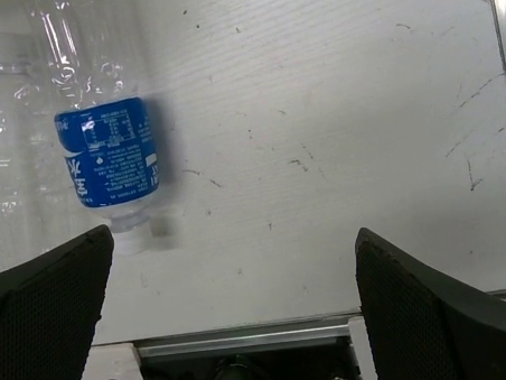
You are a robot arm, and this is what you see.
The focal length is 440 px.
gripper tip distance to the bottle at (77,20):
10.8 inches
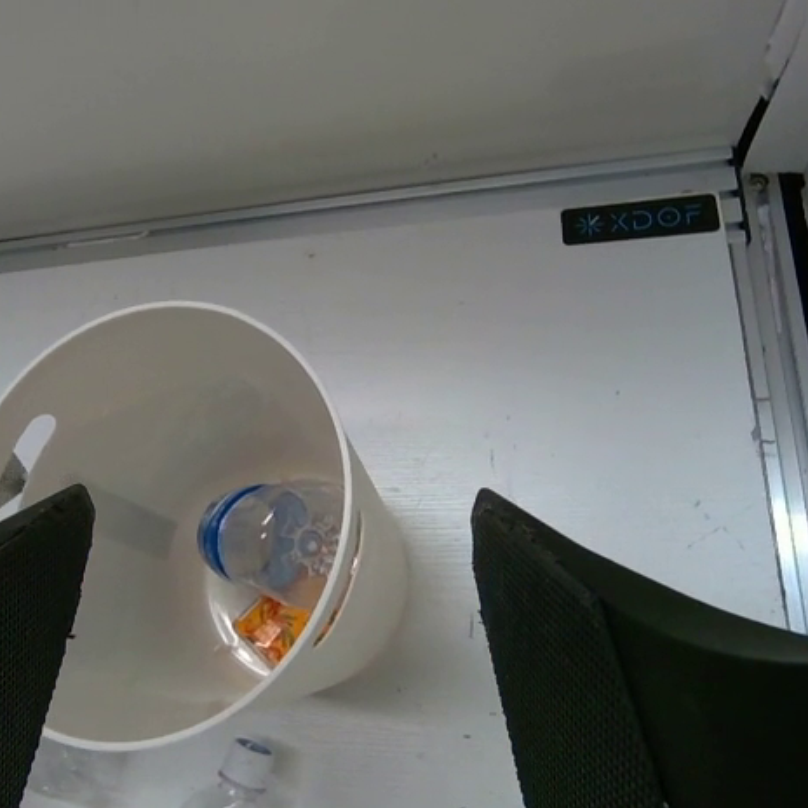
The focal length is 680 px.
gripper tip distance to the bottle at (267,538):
10.5 inches
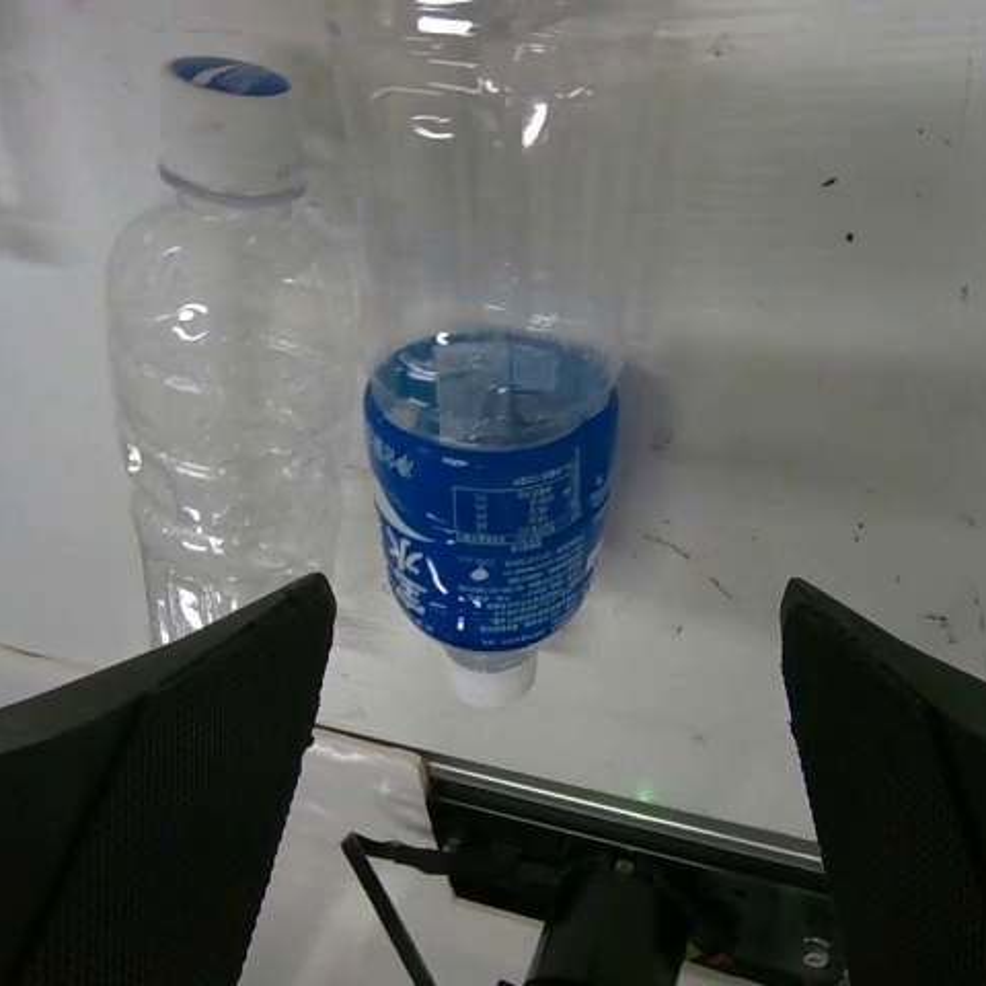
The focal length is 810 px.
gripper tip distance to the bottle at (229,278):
4.6 inches
